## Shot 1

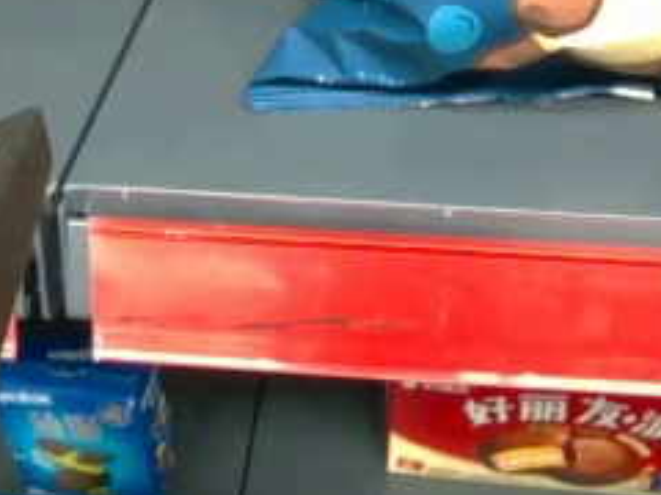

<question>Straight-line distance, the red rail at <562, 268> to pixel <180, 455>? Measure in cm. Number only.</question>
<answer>50.1</answer>
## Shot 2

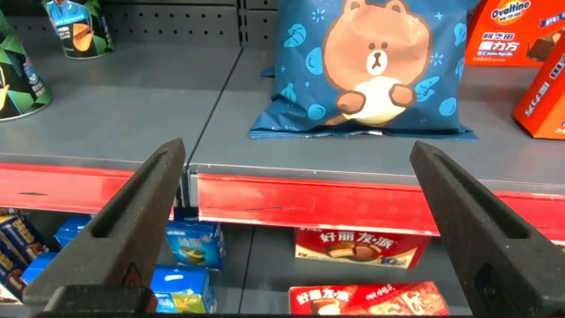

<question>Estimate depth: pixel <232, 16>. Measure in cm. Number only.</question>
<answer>45.0</answer>
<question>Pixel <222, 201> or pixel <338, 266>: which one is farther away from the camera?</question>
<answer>pixel <338, 266></answer>
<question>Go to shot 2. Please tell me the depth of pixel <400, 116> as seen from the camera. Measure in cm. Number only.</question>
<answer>27.5</answer>
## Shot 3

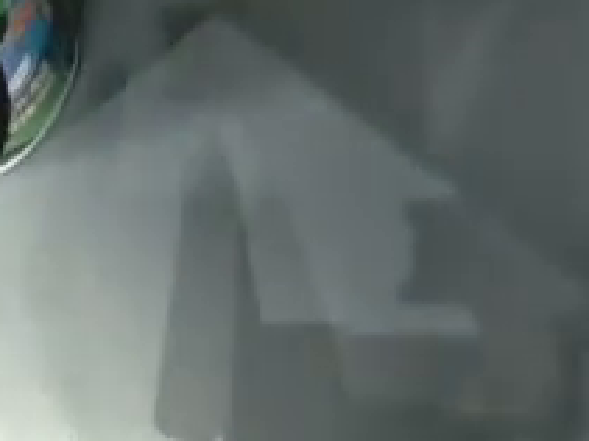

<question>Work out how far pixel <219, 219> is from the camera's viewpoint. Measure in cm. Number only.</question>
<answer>22.7</answer>
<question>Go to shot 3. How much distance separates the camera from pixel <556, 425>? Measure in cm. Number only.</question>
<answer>21.9</answer>
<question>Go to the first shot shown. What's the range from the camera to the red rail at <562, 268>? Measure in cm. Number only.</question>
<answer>24.1</answer>
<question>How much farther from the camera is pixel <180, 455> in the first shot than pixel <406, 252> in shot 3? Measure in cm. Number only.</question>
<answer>45.9</answer>
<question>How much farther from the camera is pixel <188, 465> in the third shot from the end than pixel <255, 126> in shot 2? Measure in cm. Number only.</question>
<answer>39.5</answer>
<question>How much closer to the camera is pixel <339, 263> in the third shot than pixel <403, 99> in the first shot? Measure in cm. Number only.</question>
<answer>5.7</answer>
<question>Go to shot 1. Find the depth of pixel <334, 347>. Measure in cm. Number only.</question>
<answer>25.6</answer>
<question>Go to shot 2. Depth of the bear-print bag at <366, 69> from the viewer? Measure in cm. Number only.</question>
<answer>24.8</answer>
